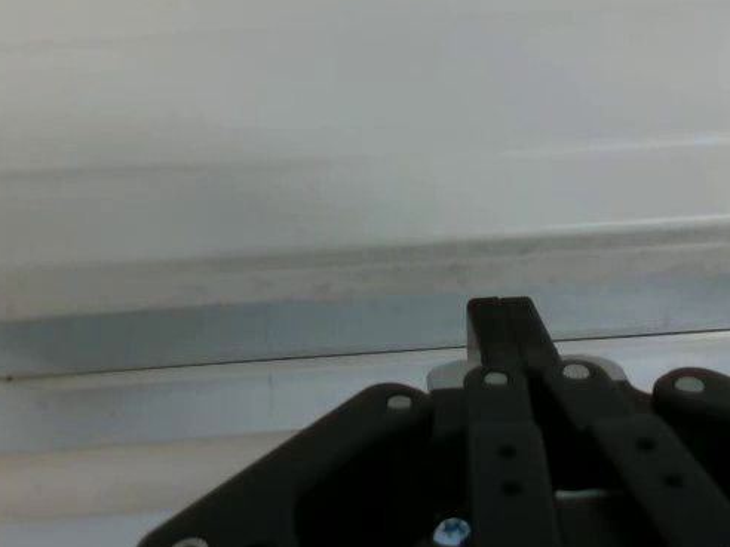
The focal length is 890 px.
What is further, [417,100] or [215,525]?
[417,100]

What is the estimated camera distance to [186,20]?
197 mm

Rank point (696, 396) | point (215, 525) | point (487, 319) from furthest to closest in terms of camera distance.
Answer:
point (487, 319), point (696, 396), point (215, 525)

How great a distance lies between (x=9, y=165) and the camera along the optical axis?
0.640 ft

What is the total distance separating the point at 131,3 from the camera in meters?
0.197

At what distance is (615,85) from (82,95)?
0.384 ft

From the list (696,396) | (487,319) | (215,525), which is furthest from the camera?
(487,319)

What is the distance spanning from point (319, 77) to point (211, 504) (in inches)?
4.29

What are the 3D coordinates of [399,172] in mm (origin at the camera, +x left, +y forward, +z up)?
(-8, 197, 22)

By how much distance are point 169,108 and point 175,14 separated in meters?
0.021

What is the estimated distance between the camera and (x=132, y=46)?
0.645ft

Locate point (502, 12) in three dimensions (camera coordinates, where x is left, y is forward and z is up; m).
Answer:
(-0.030, 0.199, 0.058)

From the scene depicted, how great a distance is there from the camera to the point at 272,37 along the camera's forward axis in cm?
19.7

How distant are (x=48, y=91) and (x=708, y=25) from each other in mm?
146

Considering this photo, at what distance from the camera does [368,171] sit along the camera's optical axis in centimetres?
19.7

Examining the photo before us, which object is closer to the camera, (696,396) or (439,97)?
(696,396)

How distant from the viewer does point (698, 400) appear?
5.51 inches

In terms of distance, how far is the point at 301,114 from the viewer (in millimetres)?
197

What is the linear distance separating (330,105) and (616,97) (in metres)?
0.063

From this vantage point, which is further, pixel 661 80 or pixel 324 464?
pixel 661 80

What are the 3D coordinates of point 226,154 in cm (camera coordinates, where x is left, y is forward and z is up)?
(3.0, 19.6, 2.6)

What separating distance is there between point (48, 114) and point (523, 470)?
0.134 metres

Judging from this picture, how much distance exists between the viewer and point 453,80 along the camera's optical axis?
0.649 feet
